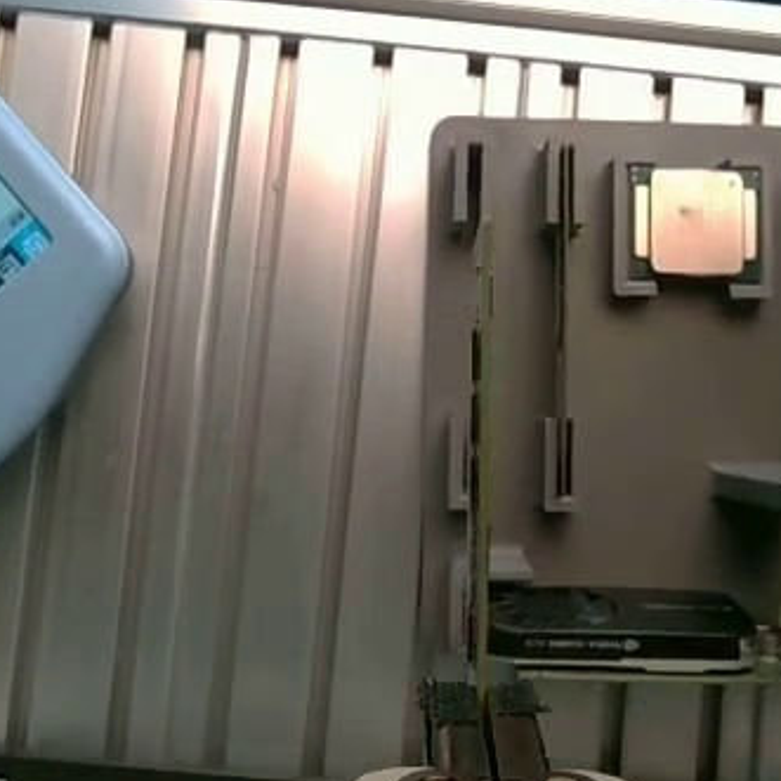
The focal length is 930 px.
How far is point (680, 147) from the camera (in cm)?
38.5
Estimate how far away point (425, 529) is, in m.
0.373
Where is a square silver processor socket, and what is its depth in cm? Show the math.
Location: (692, 213)
Opposite edges: (635, 222), (756, 222)
Size in the image = 756 − 635 = 121 px
Real size ≈ 4.8 cm
Distance = focal length × real size / size in the image = 930 × 4.8 / 121 = 36.9 cm
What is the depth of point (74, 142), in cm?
38.4
